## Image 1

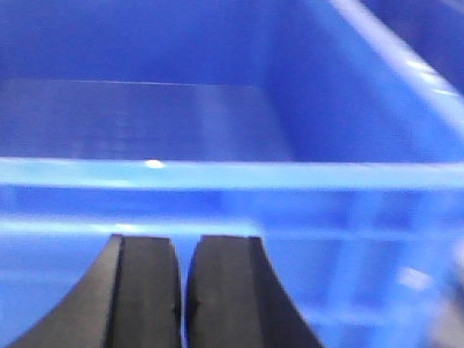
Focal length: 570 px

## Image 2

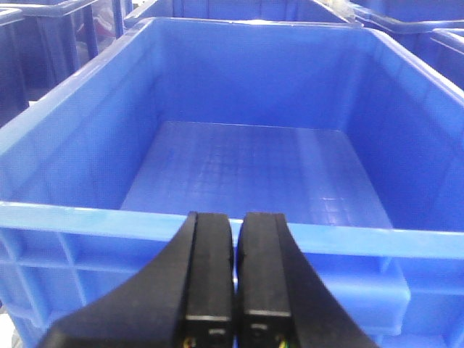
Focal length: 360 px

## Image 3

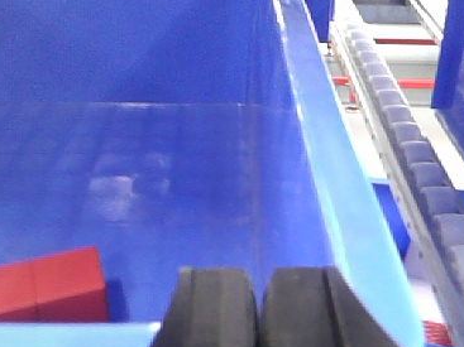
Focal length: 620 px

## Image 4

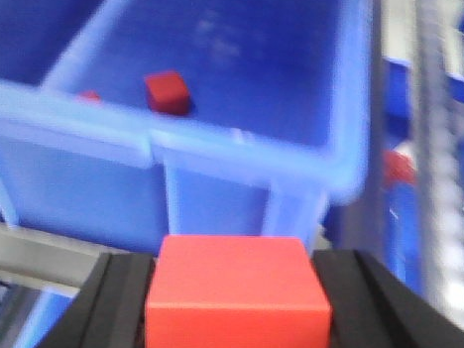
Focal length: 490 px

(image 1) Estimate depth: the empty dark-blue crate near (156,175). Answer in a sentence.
The empty dark-blue crate near (156,175) sits about 0.214 m away.
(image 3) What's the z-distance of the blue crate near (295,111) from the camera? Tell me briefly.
Maybe 0.240 m.
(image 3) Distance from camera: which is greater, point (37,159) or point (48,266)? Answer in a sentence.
Point (37,159), it's more distant.
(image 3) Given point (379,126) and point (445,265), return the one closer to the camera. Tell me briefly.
Point (445,265), it seems.
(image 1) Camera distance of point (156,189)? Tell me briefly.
About 0.212 m from the camera.
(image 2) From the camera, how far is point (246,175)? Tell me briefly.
Roughly 0.457 m.
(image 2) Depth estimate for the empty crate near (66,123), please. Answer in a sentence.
I'd estimate 0.266 m.
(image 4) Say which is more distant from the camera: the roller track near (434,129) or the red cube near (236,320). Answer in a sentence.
The roller track lies farther out.
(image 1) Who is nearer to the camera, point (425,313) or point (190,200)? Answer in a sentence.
That would be point (190,200).
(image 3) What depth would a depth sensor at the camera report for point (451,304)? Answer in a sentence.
I'd say 0.438 m.
